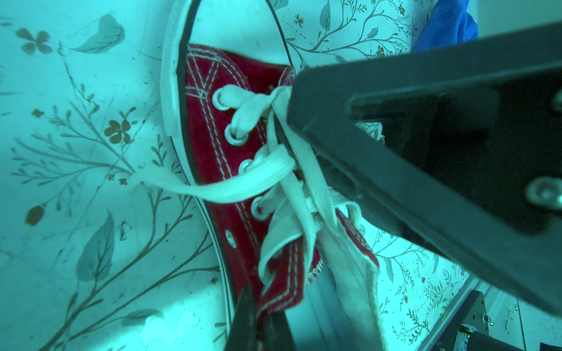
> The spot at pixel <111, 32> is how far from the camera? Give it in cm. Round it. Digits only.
11
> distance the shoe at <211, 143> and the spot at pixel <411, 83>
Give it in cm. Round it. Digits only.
7
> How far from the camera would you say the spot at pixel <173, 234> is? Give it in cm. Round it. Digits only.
12
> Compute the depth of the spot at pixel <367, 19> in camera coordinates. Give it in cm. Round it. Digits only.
25
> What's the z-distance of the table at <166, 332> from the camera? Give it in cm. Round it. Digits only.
11
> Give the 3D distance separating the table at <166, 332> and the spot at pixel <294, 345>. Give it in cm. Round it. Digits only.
9
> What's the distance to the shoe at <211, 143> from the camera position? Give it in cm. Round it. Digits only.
9
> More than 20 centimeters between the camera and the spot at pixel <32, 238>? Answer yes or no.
no
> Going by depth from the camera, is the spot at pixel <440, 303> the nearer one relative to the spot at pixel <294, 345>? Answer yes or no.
no
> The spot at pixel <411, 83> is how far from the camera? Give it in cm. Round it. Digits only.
6
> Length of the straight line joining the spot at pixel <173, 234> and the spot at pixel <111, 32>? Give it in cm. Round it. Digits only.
11
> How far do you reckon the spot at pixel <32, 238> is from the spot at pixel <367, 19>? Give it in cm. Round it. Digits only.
32
